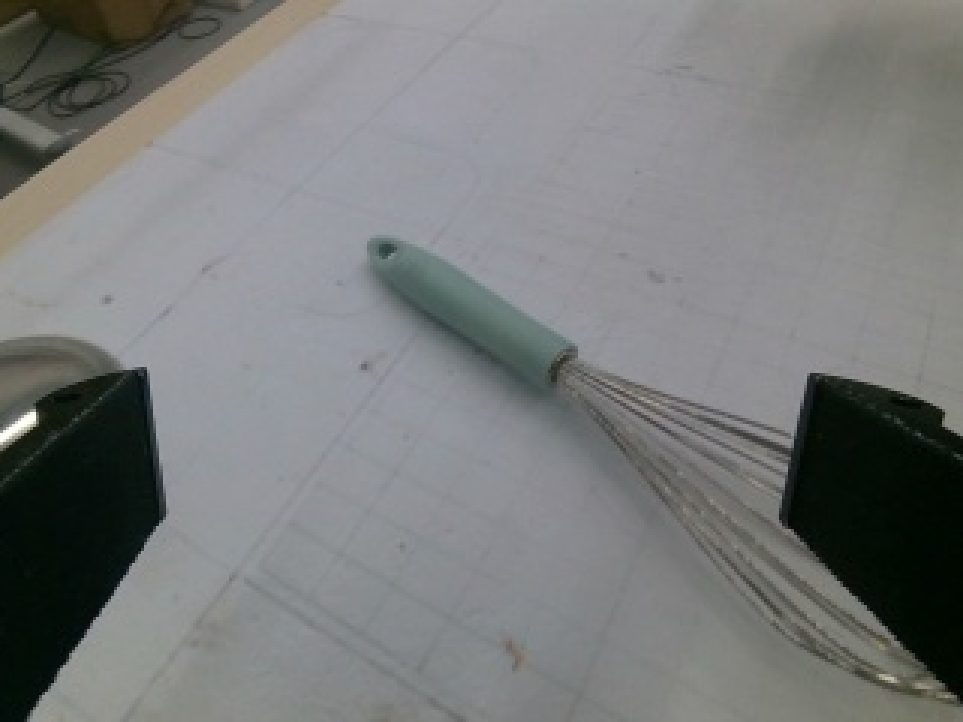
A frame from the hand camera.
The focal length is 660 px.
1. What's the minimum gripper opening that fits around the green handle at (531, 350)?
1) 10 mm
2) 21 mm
2
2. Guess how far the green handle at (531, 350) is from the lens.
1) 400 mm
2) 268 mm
2
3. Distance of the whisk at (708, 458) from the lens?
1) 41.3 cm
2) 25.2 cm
2
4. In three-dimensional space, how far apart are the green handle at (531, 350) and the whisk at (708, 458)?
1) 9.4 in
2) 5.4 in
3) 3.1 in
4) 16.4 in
3
